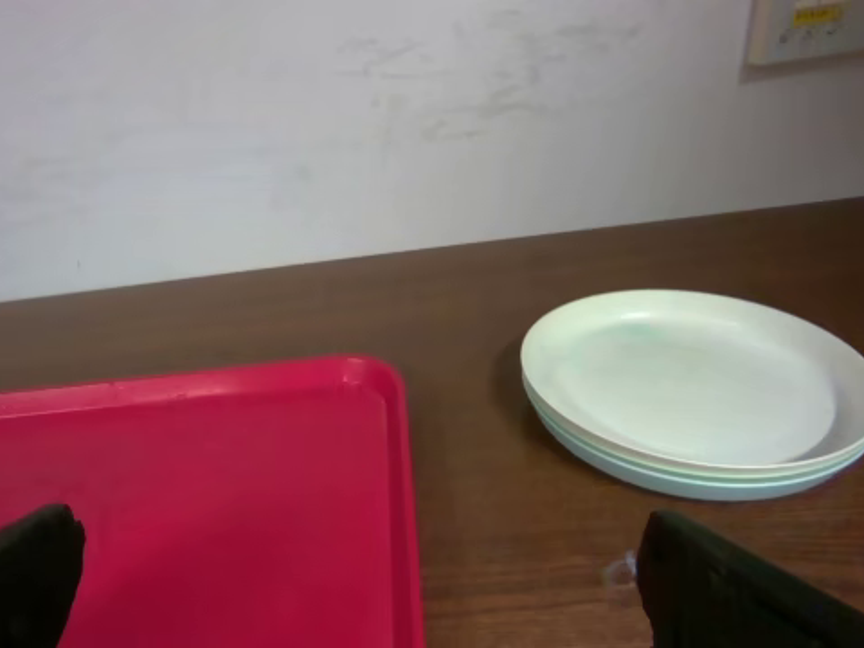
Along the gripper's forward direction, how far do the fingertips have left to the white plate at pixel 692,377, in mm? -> ~248mm
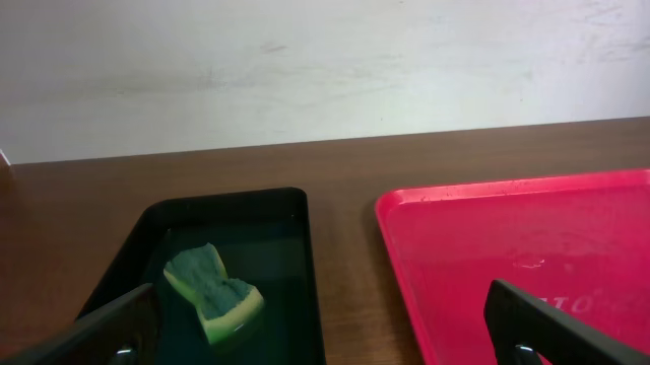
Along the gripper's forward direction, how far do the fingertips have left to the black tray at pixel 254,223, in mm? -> ~277mm
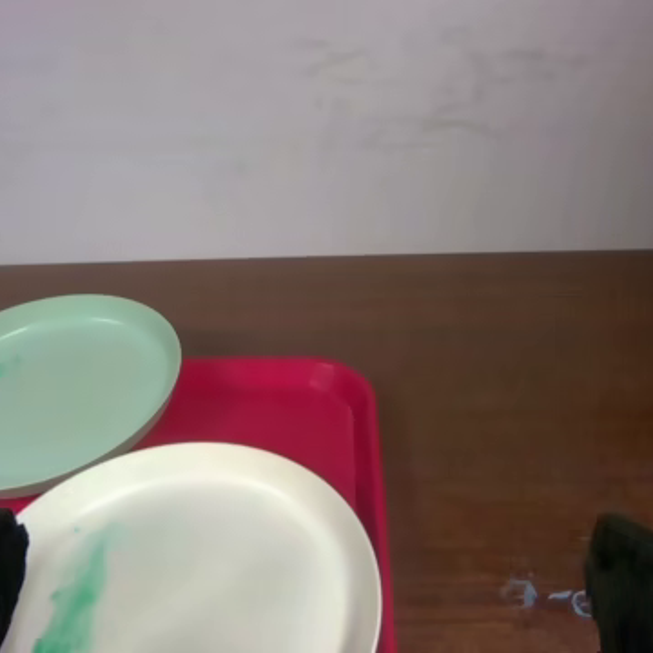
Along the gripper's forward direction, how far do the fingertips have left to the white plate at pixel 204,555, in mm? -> ~143mm
